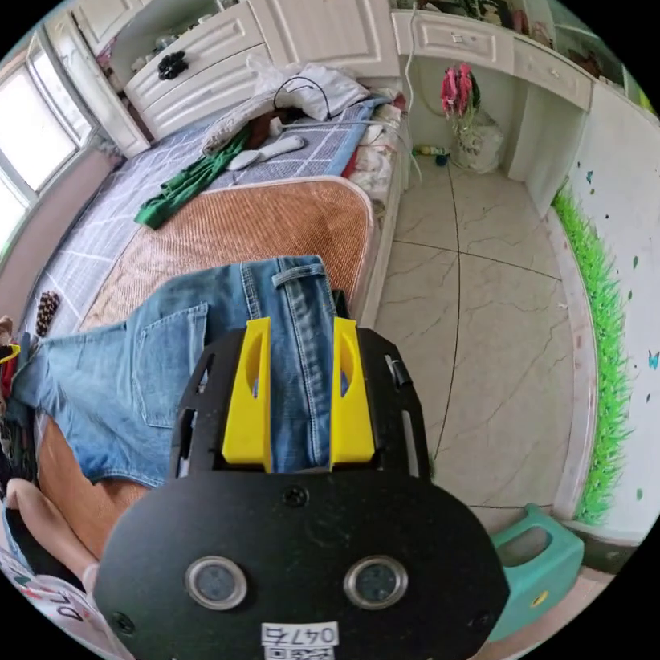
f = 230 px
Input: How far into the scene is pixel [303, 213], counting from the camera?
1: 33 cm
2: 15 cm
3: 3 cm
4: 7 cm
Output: 1
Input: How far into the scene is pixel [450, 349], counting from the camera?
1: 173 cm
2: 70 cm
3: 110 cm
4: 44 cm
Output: 2
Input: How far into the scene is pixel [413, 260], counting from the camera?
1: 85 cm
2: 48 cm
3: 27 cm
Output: 1
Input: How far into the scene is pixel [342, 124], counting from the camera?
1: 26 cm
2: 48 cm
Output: 2
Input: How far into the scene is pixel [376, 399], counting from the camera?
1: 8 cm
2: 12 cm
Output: 1
